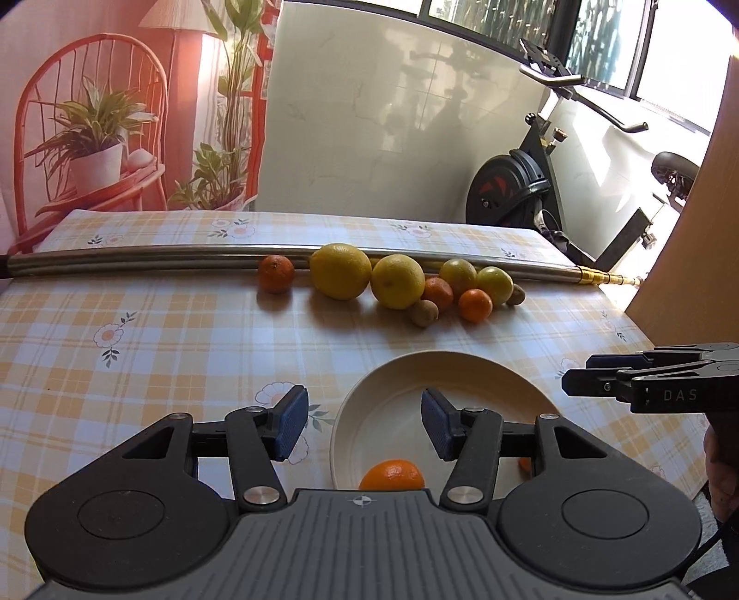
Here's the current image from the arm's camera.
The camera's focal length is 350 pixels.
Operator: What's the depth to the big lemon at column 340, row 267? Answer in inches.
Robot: Roughly 12.8 in
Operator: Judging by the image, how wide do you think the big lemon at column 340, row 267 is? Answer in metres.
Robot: Roughly 0.061 m
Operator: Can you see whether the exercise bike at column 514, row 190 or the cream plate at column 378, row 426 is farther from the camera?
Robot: The exercise bike
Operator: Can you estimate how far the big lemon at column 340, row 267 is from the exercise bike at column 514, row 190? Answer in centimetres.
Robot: Roughly 113.4 cm
